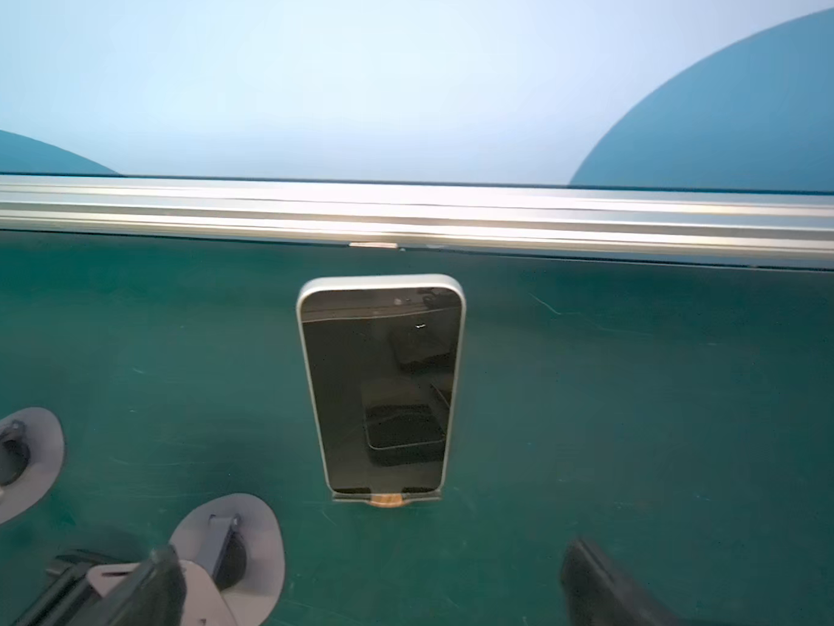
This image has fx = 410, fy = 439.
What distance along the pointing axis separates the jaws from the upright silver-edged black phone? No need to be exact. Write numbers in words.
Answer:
ten centimetres
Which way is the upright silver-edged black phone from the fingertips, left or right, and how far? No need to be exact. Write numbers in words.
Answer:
one centimetre right
